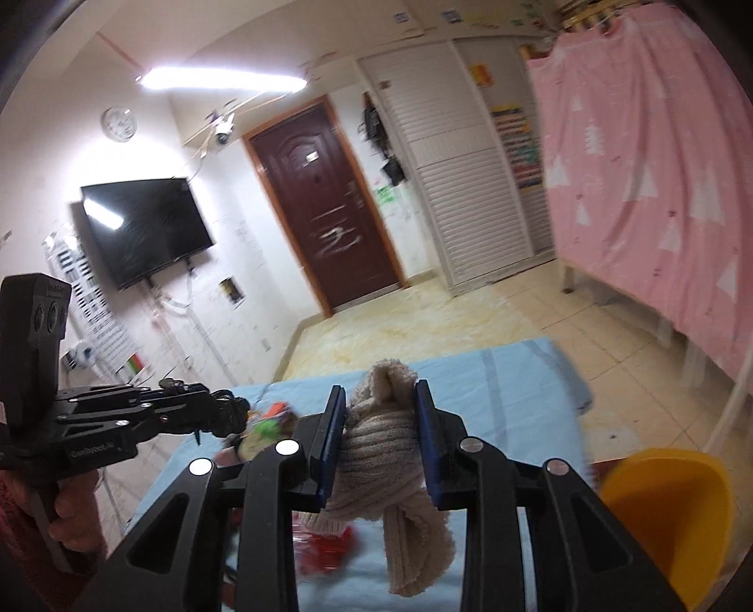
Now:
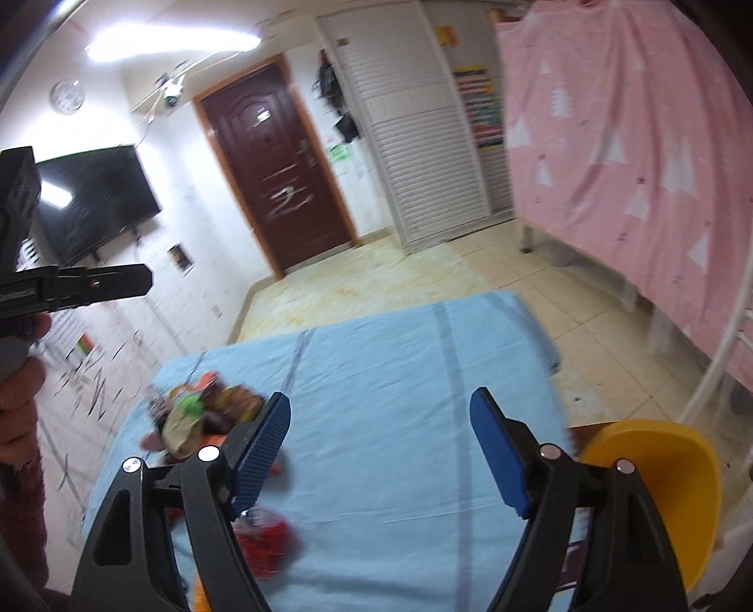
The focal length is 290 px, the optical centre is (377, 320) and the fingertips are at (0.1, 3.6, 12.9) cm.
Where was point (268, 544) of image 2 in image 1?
[338, 543]
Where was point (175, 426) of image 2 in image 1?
[252, 446]
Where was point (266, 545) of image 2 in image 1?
[336, 544]
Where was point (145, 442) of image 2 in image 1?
[219, 458]
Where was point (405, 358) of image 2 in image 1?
[459, 396]
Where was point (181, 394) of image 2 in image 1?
[255, 419]
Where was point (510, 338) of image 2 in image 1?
[546, 380]
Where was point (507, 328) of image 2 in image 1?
[543, 371]
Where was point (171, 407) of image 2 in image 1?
[247, 430]
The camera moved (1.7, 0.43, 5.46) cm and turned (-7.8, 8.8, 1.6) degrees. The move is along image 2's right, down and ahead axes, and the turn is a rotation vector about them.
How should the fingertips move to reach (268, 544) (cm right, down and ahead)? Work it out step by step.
In image 1: (338, 543)
Lens distortion: too large to triangulate
Estimated depth: about 13.7 cm
Right of the camera: about -7.2 cm
Down from the camera: about 14.7 cm
Offset = (right, down, depth) - fingertips = (-7.2, 14.7, 13.7) - (0.1, 3.6, 12.9) = (-7.3, 11.1, 0.8) cm
Between the fingers? no
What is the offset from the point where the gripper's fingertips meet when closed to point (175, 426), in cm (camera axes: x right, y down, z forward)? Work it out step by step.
In image 1: (252, 446)
Lens distortion: too large to triangulate
Estimated depth: about 20.5 cm
Right of the camera: about -18.5 cm
Down from the camera: about 9.7 cm
Offset = (right, down, depth) - fingertips = (-18.5, 9.7, 20.5) - (0.1, 3.6, 12.9) = (-18.6, 6.1, 7.6) cm
Between the fingers? no
